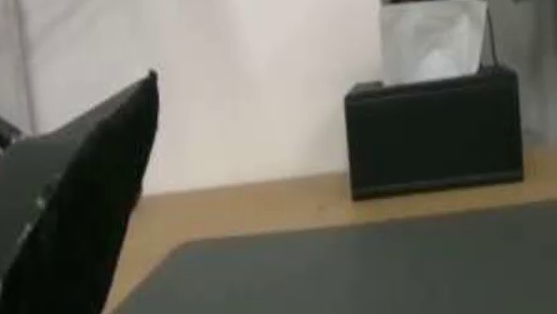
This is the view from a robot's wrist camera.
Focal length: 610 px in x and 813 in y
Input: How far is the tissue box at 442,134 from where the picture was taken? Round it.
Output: 0.70 meters.
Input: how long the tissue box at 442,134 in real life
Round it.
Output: 0.20 meters.
